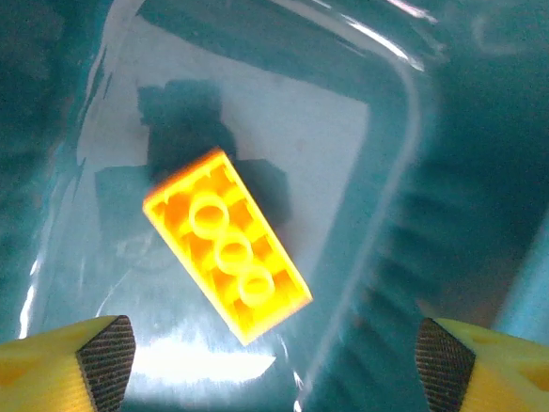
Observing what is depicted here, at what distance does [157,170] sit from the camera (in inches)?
5.46

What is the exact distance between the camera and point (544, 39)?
4.03 inches

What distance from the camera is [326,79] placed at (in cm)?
14.6

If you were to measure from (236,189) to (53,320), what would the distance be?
92mm

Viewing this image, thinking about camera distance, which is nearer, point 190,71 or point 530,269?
point 530,269

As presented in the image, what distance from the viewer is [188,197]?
123 mm

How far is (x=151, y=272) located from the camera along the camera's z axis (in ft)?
0.49

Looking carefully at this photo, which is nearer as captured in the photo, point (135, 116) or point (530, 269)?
point (530, 269)

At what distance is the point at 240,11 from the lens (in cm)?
12.8

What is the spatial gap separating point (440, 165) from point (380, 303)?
6.5cm

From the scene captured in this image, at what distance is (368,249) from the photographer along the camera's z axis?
170 mm

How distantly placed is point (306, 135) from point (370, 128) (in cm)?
2.9

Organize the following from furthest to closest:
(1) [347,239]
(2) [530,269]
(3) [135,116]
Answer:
(1) [347,239] > (3) [135,116] > (2) [530,269]

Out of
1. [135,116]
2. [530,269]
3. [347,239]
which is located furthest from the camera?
[347,239]

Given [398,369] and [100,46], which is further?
[398,369]

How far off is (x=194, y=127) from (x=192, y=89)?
0.54 inches

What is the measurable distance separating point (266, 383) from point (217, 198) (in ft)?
0.34

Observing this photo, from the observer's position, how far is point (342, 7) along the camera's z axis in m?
0.13

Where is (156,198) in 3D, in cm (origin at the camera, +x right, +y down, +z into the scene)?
(-3.9, -0.2, 11.9)

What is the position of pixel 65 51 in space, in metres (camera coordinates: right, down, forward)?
(-0.063, -0.046, 0.107)

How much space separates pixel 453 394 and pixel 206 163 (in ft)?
0.30

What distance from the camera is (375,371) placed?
0.508 feet

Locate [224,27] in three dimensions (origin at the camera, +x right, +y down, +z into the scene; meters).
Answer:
(-0.018, -0.064, 0.129)
